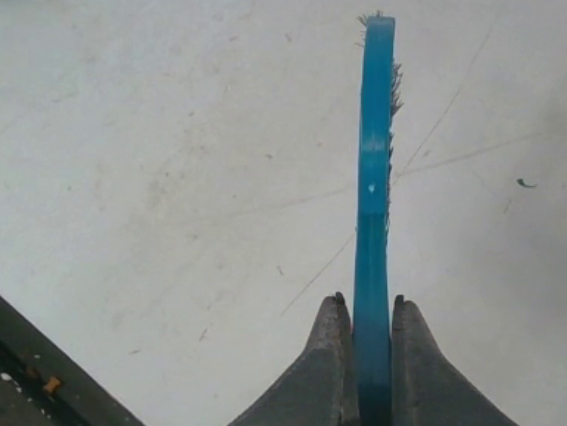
Of the pair the surface at <352, 391> and the surface at <398, 325>, the one farther out is the surface at <398, 325>.
The z-distance from the camera to the surface at <6, 164> is 43.7 centimeters.
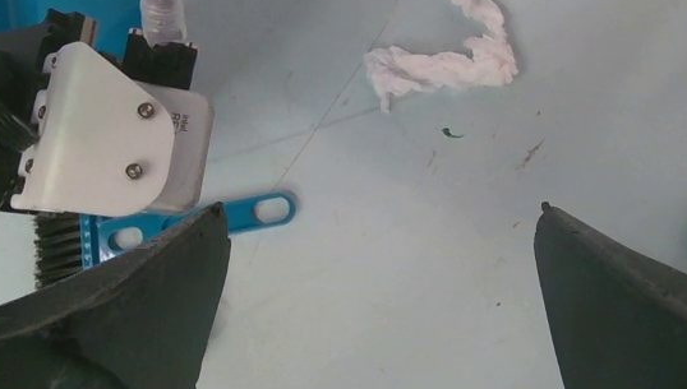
Of the pair the surface at <36, 35> and the surface at <351, 336>, the one farther out is the surface at <351, 336>.
The z-distance from the camera to the surface at <316, 17> is 33.5 centimeters.
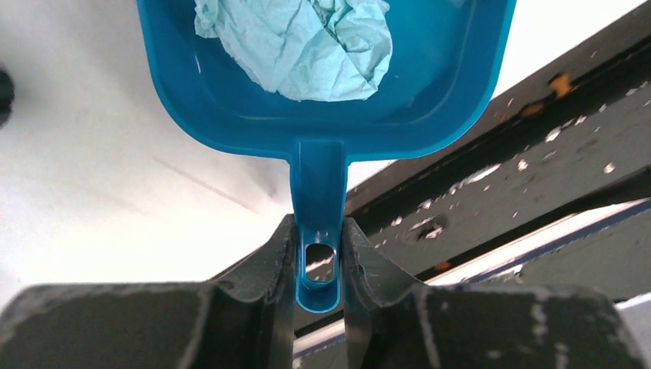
Of the pair the surface at <350, 80> and the surface at <26, 201>, the one farther out is the surface at <26, 201>.
The z-distance from the camera to the surface at <434, 131> is 12.0 centimeters.
